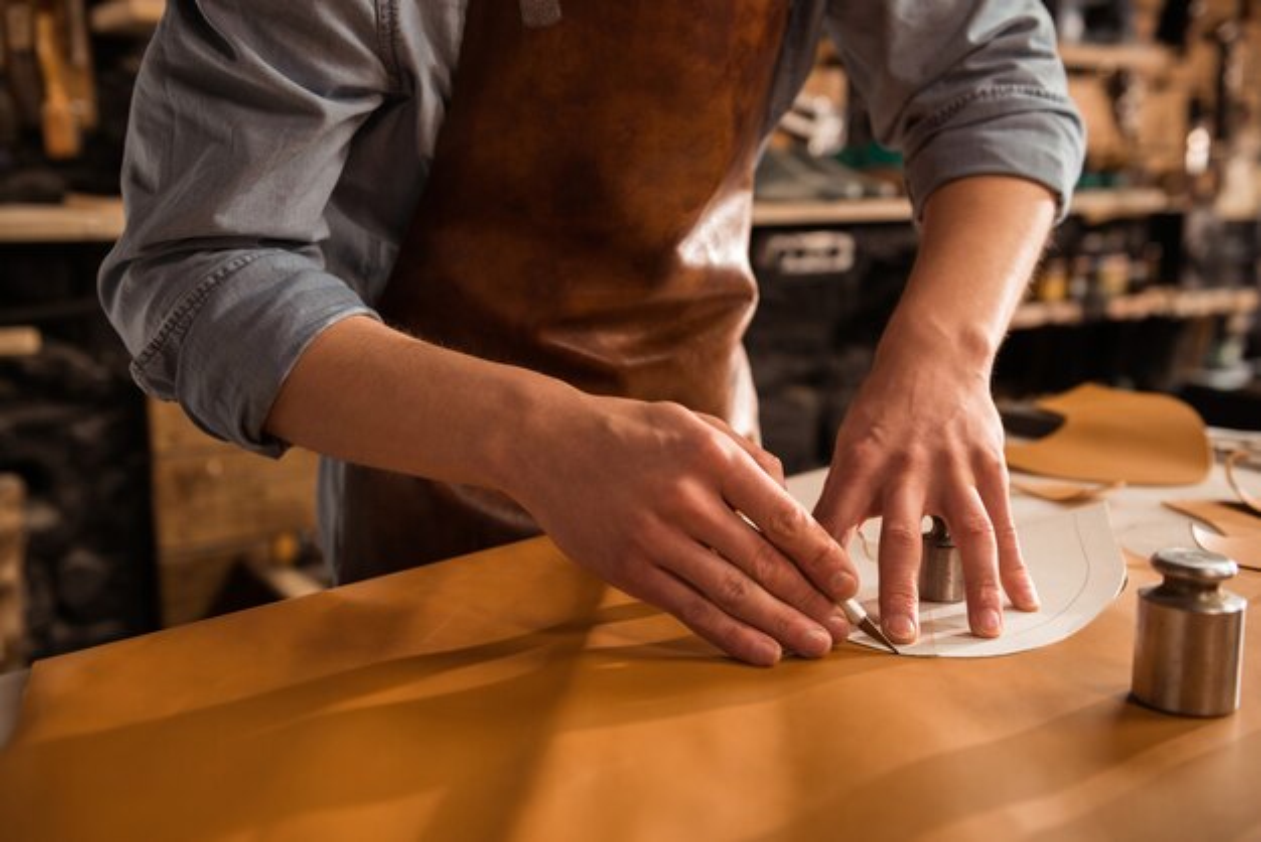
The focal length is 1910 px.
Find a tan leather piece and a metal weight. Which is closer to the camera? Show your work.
Tan leather piece: pixel (1118, 440), depth: about 145.9 cm
Metal weight: pixel (1189, 637), depth: about 99.1 cm
Compare the depths: 99.1 < 145.9
Closer: metal weight
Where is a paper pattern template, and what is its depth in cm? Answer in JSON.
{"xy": [1054, 571], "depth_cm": 118.5}
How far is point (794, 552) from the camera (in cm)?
104.9
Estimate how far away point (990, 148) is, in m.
1.362
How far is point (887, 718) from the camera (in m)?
0.989
